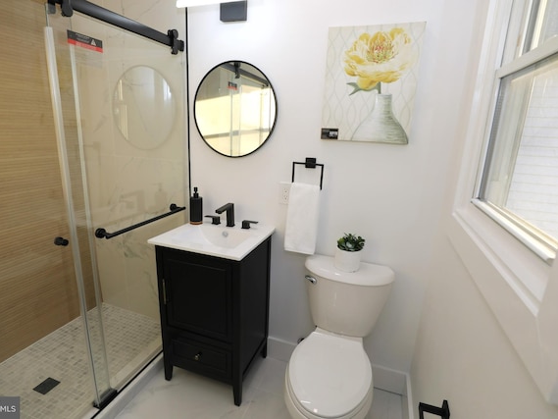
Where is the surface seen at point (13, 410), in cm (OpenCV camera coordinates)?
(-132, 100, 145)

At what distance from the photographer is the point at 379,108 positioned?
1.53m

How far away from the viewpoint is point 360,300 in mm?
1542

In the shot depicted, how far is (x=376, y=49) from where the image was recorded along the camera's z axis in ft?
4.85

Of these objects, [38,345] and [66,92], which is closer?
[66,92]

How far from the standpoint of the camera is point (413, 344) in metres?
1.76

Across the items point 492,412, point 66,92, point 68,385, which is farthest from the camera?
point 68,385

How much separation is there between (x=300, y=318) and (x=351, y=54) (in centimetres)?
152

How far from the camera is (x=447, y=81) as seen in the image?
4.71 ft

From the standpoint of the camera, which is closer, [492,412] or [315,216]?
[492,412]

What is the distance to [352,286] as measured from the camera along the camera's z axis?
153cm

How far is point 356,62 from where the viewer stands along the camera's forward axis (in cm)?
151

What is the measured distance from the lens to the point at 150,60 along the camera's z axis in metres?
1.72

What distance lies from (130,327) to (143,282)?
0.30 m

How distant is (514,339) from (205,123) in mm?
1708

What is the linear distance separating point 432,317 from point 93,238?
169cm

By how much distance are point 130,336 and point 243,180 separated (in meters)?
1.25

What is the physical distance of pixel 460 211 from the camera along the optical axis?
1239 millimetres

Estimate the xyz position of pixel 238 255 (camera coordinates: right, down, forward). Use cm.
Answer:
(-19, 22, 142)

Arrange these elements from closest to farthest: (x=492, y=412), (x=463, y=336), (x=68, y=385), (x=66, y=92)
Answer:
1. (x=492, y=412)
2. (x=463, y=336)
3. (x=66, y=92)
4. (x=68, y=385)

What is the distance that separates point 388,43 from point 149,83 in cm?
131

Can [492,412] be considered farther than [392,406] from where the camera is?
No

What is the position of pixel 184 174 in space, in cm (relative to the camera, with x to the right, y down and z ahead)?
(-62, -23, 197)
